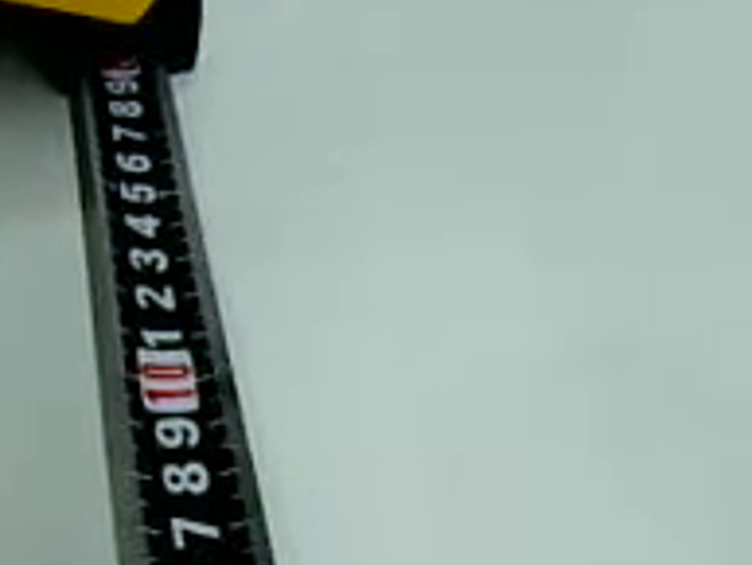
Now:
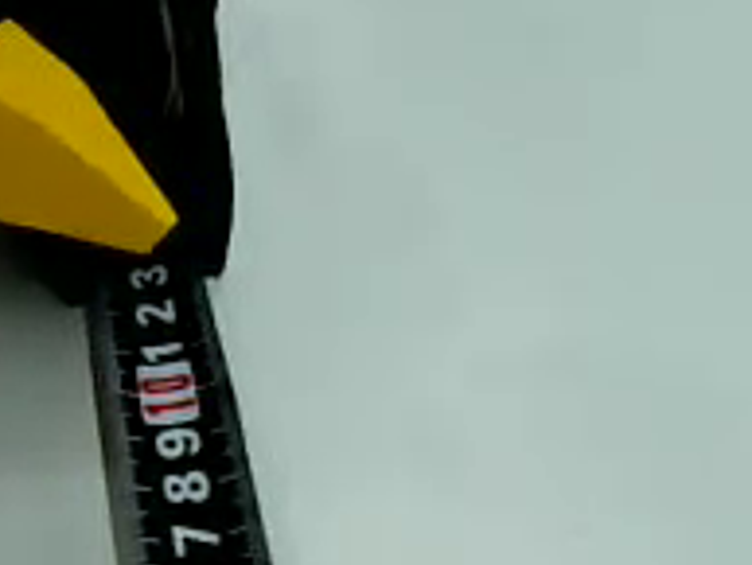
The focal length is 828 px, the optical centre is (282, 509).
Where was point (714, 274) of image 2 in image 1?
[632, 101]
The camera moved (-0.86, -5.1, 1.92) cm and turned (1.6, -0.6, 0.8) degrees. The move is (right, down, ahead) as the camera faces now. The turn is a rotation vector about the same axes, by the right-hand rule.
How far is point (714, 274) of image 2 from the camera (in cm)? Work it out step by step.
Match in image 1: (632, 101)
Lens distortion: too large to triangulate
Depth ≈ 17.6 cm
